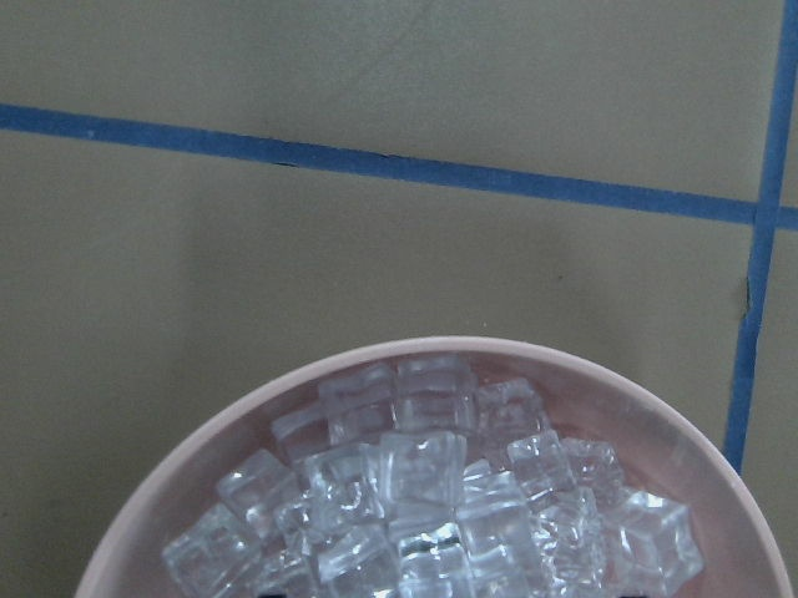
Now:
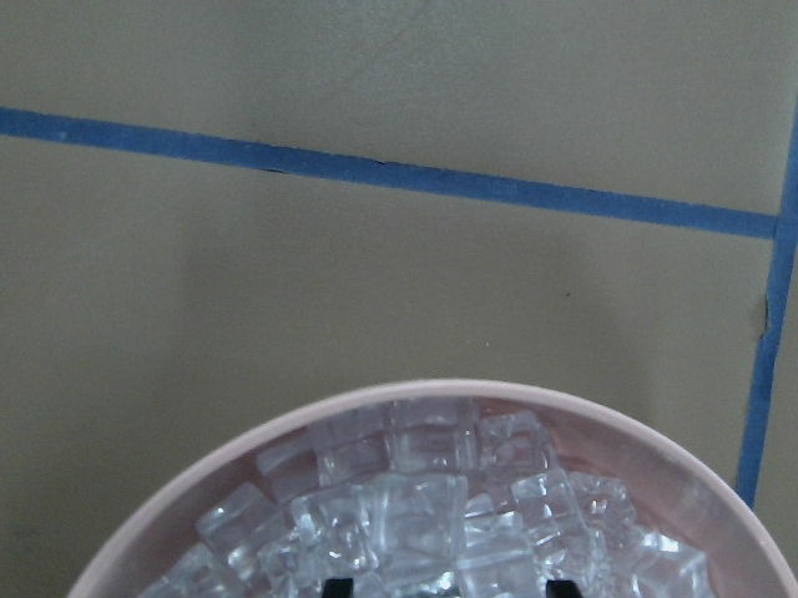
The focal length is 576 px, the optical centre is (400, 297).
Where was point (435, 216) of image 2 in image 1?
[435, 205]
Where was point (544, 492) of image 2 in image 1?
[537, 453]
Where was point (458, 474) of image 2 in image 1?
[457, 432]
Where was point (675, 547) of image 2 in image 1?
[659, 503]
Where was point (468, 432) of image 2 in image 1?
[466, 398]
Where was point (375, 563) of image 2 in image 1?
[382, 514]
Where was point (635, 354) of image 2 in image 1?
[624, 334]
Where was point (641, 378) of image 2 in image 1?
[631, 356]
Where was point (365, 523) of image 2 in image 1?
[373, 481]
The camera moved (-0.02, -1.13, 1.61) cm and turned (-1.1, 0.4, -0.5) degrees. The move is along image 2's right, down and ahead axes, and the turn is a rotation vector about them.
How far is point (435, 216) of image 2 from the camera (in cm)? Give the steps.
Match in image 1: (435, 205)
Lens distortion: small
Corrected for the turn = (435, 205) rotated by (1.1, -0.4, 0.5) degrees = (432, 194)
Disparity in y = 194 − 216 = -22 px
Pixels from centre = 194 − 297 = -103 px
Depth = (focal length × move down − pixels from centre × move ahead) ÷ disparity = (576 × (-1.13) − (-103) × 1.61) ÷ (-22) = (-650.88 − (-165.83)) ÷ (-22) = -485.05 ÷ (-22) = 22.0 cm
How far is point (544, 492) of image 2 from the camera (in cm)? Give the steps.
Match in image 1: (537, 453)
Lens distortion: small
Corrected for the turn = (537, 453) rotated by (1.1, -0.4, 0.5) degrees = (531, 442)
Disparity in y = 442 − 492 = -50 px
Pixels from centre = 442 − 297 = 145 px
Depth = (focal length × move down − pixels from centre × move ahead) ÷ disparity = (576 × (-1.13) − 145 × 1.61) ÷ (-50) = (-650.88 − 233.45) ÷ (-50) = -884.33 ÷ (-50) = 17.7 cm
